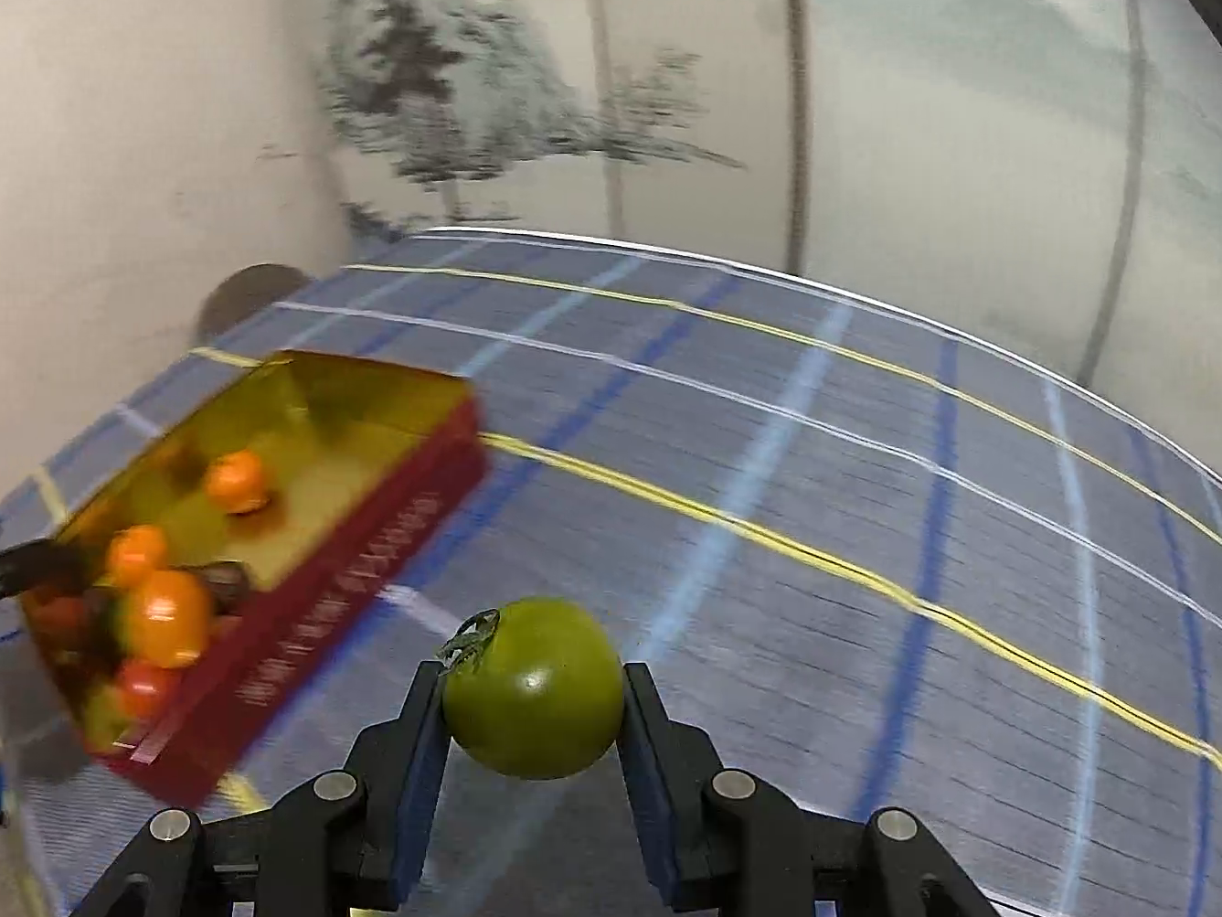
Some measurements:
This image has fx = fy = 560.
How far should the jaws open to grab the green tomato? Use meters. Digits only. 0.034
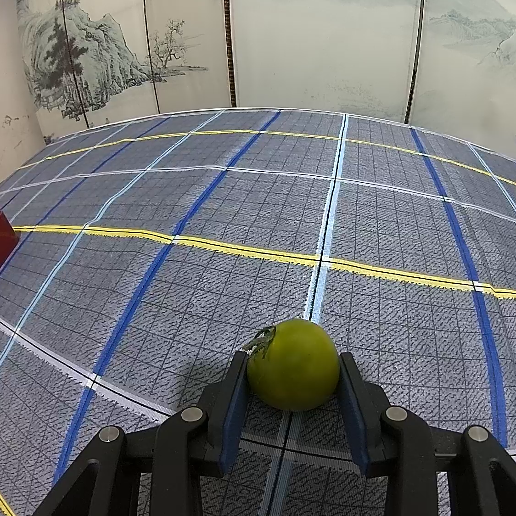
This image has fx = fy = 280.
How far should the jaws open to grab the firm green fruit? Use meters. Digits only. 0.035
